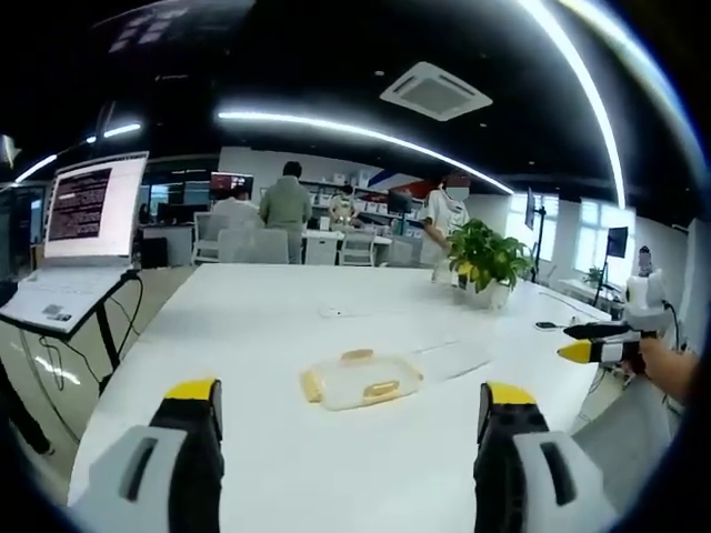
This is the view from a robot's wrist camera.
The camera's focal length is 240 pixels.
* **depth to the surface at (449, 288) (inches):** 41.6
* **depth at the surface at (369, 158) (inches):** 220.6
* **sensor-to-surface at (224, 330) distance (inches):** 18.0
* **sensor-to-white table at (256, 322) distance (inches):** 20.5
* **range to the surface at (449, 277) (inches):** 43.2
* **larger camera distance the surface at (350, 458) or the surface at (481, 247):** surface at (481, 247)
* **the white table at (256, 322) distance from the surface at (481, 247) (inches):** 29.9
